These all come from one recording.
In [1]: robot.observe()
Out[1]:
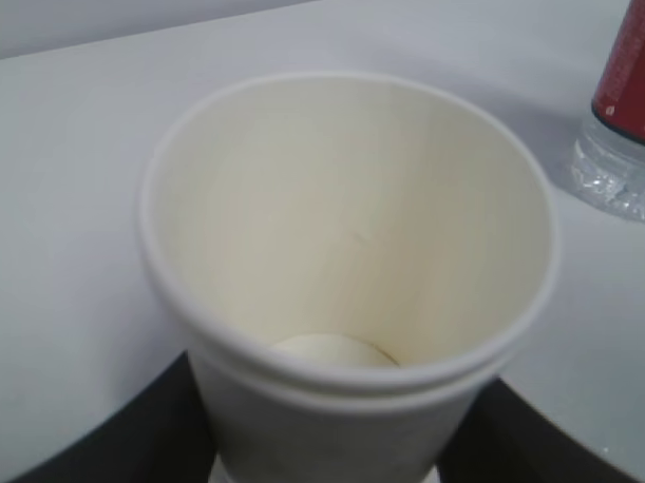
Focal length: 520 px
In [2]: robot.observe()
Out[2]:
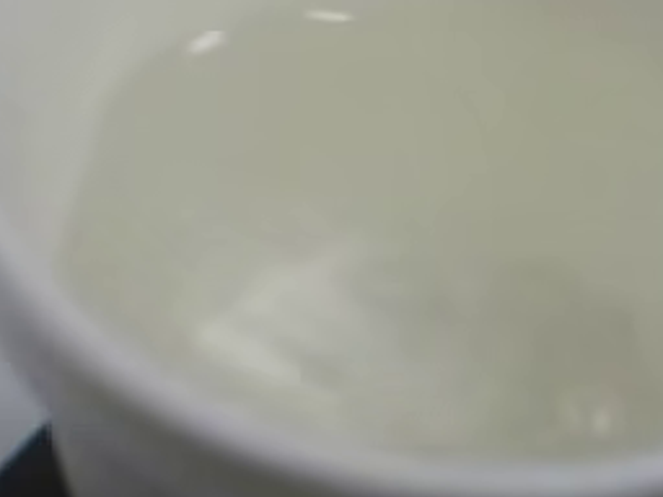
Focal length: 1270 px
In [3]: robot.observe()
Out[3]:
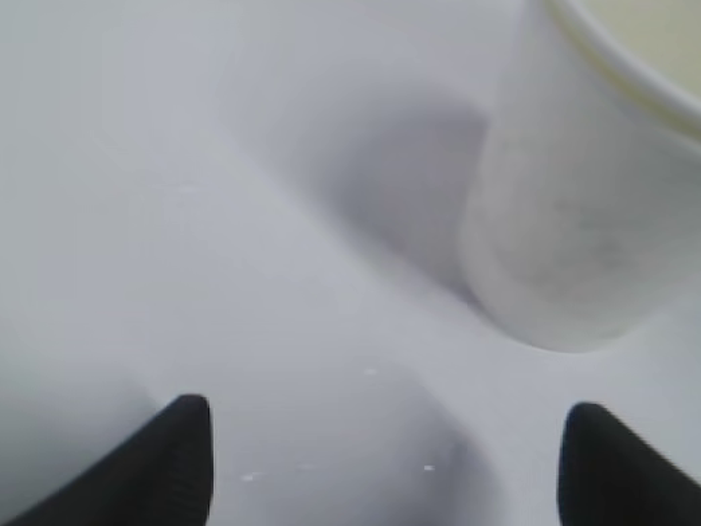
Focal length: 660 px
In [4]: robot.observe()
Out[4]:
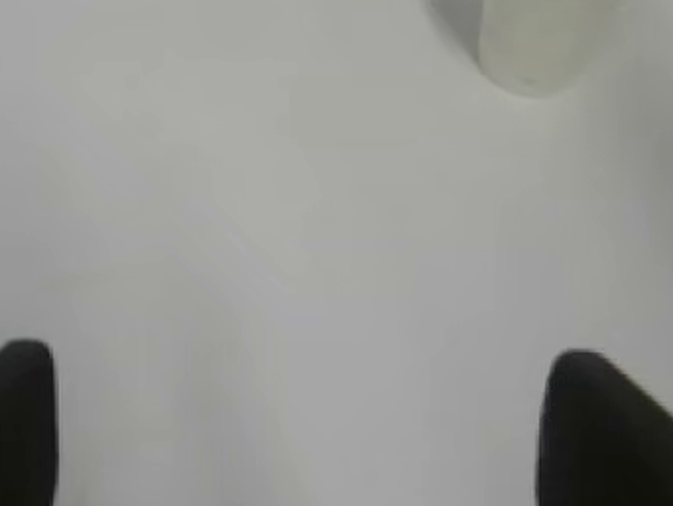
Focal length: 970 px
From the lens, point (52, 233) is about 40.1cm away.
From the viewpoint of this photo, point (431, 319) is 39.1cm away.
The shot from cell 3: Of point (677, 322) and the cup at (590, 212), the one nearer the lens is the cup at (590, 212).
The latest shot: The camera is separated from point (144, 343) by 37.7cm.
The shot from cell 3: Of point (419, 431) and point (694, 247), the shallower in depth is point (694, 247).
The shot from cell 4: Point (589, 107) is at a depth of 46.2cm.
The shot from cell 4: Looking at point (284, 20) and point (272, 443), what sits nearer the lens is point (272, 443).
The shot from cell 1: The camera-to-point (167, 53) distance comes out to 33.2cm.
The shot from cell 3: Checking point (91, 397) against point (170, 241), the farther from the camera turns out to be point (170, 241).
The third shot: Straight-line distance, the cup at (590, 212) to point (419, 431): 5.9cm.
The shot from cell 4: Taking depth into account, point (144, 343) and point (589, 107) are 23.6cm apart.
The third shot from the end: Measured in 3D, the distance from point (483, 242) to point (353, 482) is 7.0cm.
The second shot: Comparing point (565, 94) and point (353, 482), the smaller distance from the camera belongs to point (353, 482).
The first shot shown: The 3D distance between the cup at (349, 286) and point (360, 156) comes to 4.0cm.
